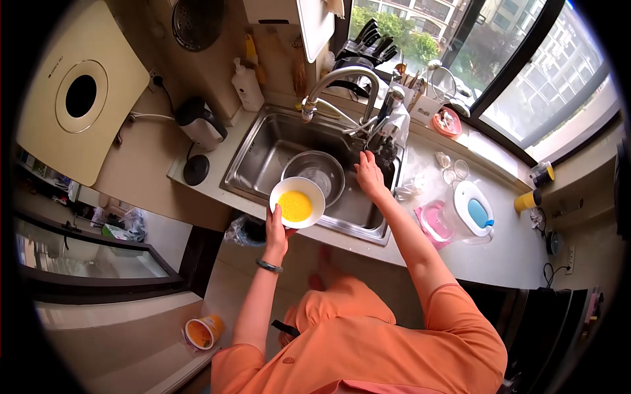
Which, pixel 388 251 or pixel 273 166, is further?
pixel 273 166

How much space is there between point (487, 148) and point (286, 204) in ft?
3.106

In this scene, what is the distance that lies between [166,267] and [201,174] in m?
1.227

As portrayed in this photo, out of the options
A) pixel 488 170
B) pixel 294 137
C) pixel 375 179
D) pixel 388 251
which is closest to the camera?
pixel 375 179

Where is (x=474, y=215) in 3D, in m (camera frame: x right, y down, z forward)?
(0.451, 0.078, 0.471)

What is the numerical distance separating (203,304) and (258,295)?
1383 mm

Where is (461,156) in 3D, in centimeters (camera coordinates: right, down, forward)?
(67.2, -15.8, 79.4)

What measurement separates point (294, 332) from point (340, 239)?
356 mm

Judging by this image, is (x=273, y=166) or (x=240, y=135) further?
(x=273, y=166)

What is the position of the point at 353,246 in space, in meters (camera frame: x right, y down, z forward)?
(0.109, 0.198, 0.677)

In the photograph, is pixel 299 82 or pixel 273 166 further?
pixel 273 166

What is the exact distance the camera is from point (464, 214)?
466mm

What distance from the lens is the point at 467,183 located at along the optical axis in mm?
493

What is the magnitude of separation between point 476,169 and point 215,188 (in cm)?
122.3

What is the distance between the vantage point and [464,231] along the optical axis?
0.577 m

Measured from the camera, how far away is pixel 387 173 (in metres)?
0.794

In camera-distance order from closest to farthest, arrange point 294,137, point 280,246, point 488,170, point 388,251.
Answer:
point 280,246 → point 388,251 → point 488,170 → point 294,137

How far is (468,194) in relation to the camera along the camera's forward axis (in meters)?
0.483

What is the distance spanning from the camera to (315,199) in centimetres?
54.0

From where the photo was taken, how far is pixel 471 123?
2.425 ft

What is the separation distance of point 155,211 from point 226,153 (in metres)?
0.497

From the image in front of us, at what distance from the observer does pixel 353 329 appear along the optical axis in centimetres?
30.9

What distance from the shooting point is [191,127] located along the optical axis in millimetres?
622
